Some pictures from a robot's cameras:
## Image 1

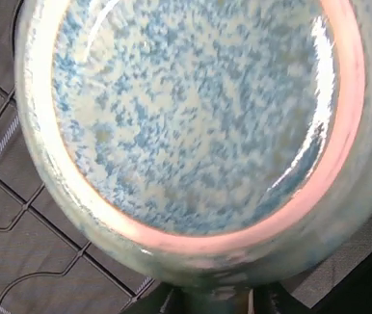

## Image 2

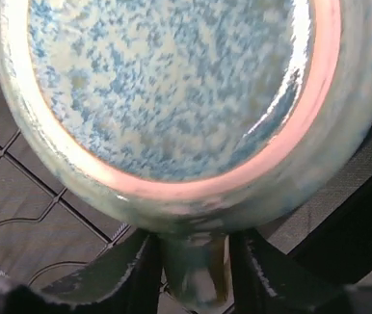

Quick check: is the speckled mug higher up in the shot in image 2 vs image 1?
yes
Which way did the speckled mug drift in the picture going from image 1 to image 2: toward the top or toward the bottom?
toward the top
